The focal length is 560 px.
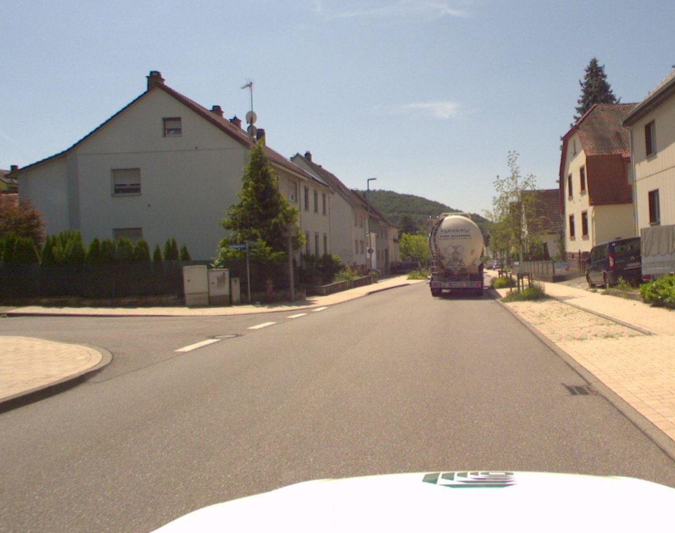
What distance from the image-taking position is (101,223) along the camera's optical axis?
31.1m

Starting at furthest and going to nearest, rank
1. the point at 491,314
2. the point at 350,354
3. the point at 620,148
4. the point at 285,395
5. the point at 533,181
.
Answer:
1. the point at 620,148
2. the point at 533,181
3. the point at 491,314
4. the point at 350,354
5. the point at 285,395

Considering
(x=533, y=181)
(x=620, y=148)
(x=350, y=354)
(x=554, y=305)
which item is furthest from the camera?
(x=620, y=148)

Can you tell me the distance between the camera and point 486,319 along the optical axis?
14.4m

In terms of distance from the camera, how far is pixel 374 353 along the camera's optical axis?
9476mm

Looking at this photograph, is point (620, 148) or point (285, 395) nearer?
point (285, 395)

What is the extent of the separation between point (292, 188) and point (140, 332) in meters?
23.1

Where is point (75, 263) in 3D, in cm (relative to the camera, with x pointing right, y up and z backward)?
(-878, 10, -2219)

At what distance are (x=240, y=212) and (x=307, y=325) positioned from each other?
1070 centimetres

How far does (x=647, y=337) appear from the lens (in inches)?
351

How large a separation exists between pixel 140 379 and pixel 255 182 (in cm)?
1755

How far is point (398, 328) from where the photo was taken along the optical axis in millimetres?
12997

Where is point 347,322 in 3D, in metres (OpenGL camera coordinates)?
(0.39, -1.46, -15.08)

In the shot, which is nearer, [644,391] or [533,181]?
[644,391]

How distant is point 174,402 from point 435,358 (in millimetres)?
3801

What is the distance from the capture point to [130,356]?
34.9 ft

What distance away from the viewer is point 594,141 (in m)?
31.3

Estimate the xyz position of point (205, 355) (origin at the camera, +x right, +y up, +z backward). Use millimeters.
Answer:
(-2131, -1512, -10418)

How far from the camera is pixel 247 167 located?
29423mm

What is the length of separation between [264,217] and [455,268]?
851cm

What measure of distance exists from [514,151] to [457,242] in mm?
4746

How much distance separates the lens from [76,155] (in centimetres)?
3130
